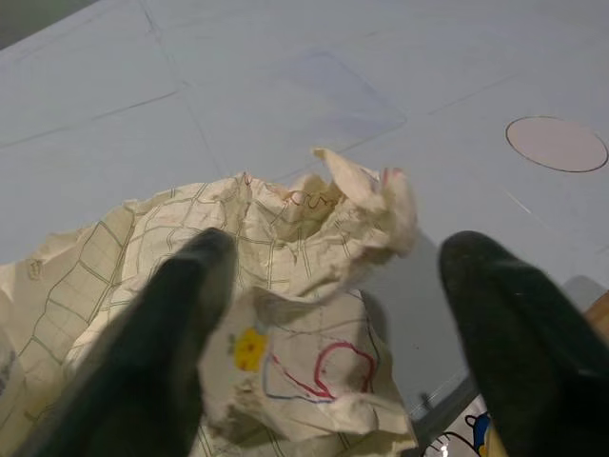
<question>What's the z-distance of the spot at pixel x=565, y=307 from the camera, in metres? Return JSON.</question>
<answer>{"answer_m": 0.062}</answer>
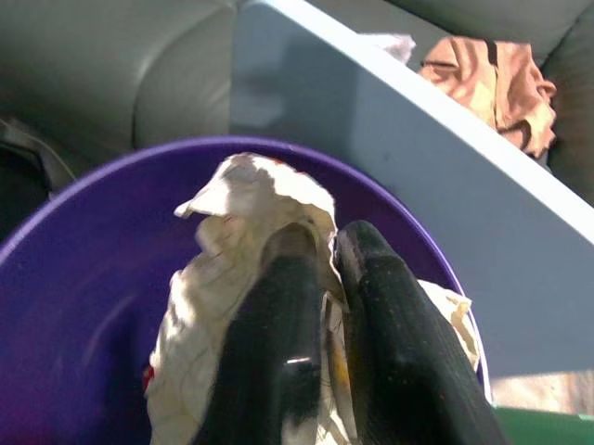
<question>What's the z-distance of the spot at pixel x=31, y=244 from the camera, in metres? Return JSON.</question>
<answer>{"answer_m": 0.204}</answer>
